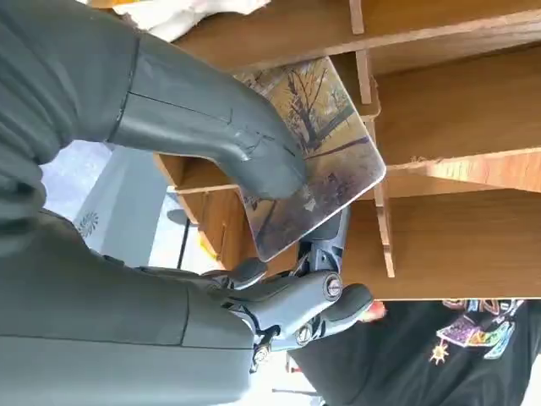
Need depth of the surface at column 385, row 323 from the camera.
~66.5 centimeters
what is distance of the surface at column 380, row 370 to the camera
~63.1 centimeters
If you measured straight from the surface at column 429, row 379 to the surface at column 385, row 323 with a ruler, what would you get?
~12.0 centimeters
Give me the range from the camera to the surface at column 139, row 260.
~126.2 centimeters
